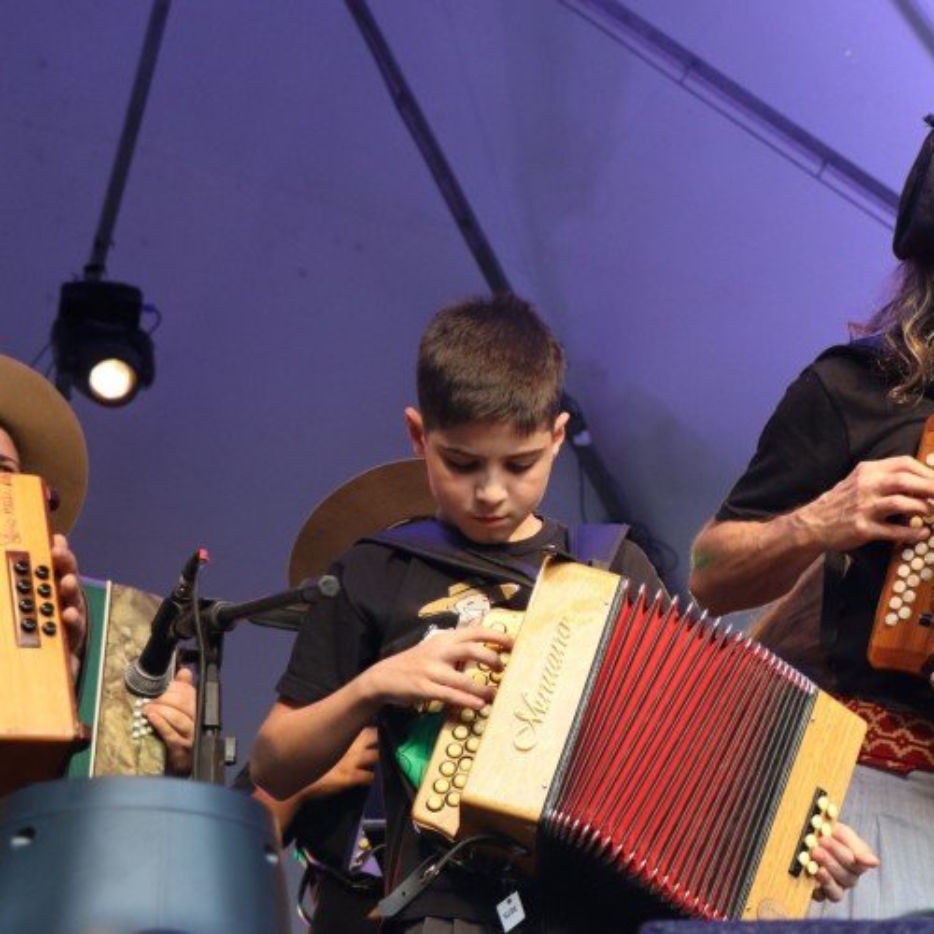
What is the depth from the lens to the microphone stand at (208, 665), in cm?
516.4
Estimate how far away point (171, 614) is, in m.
5.559
